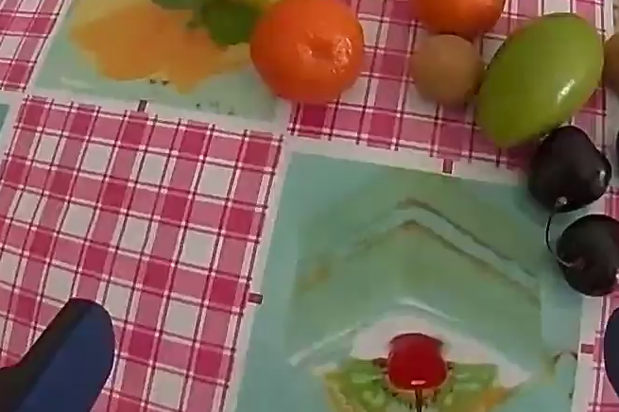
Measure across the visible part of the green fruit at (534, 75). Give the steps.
Physical size ≈ 3.4 cm
Edges: (504, 43), (572, 114)
Size in the image = √((572 − 504)² + (114 − 43)²) = 98 px
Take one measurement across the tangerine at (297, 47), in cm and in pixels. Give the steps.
Physical size ≈ 4.0 cm
Edges: (249, 47), (364, 47)
Size in the image = 364 − 249 = 115 px
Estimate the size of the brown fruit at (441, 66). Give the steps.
Physical size ≈ 2.6 cm
Edges: (412, 54), (478, 82)
Size in the image = √((478 − 412)² + (82 − 54)²) = 72 px
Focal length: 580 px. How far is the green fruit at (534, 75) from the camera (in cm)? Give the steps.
Distance from the camera = focal length × physical size / size in the image = 580 × 3.4 / 98 = 20.1 cm
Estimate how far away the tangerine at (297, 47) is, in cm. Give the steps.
Distance from the camera = focal length × physical size / size in the image = 580 × 4.0 / 115 = 20.2 cm
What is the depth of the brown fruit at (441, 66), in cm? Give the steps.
Distance from the camera = focal length × physical size / size in the image = 580 × 2.6 / 72 = 20.9 cm
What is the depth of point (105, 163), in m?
0.214
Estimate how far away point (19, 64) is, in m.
0.233
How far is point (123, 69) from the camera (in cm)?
22.9
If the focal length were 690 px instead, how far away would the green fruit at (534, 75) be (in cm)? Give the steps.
Distance from the camera = focal length × physical size / size in the image = 690 × 3.4 / 98 = 23.9 cm
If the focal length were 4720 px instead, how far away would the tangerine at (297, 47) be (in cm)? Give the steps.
Distance from the camera = focal length × physical size / size in the image = 4720 × 4.0 / 115 = 164.2 cm
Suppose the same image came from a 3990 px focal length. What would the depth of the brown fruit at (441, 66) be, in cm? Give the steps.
Distance from the camera = focal length × physical size / size in the image = 3990 × 2.6 / 72 = 144.1 cm
